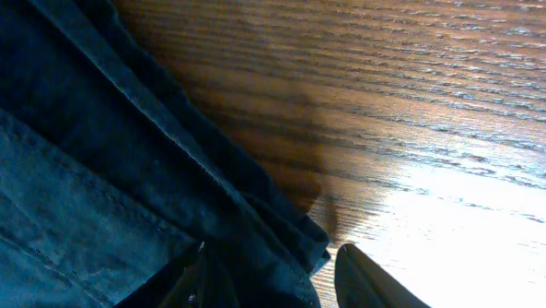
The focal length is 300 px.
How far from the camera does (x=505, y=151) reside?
0.283ft

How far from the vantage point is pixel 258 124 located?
0.10m

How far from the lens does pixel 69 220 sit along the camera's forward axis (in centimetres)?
11.5

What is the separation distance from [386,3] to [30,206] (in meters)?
0.14

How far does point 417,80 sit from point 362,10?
2.5 cm

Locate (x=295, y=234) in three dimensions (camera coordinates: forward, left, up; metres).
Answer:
(0.101, -0.007, -0.027)

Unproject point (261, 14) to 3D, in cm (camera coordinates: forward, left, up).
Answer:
(8.9, 0.4, 4.2)

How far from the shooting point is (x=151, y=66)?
95mm

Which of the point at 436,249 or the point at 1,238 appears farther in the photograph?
the point at 1,238

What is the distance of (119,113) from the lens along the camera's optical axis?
0.328 ft

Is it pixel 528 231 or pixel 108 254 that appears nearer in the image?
pixel 528 231

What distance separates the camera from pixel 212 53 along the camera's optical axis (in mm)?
95

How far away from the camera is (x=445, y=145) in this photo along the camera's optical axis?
8.9 centimetres

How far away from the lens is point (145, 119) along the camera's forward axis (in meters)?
0.10

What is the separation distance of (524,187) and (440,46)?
0.05 meters

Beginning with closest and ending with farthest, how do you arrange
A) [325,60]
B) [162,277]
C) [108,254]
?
[162,277] < [325,60] < [108,254]

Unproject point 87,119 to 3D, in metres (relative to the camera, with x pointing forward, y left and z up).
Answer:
(0.102, 0.064, 0.012)

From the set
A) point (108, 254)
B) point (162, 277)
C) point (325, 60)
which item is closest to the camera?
point (162, 277)

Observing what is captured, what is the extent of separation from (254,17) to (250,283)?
3.55 inches

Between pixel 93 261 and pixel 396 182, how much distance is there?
11.9 cm

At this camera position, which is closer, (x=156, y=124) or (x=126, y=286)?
(x=156, y=124)

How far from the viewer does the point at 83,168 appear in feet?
0.35
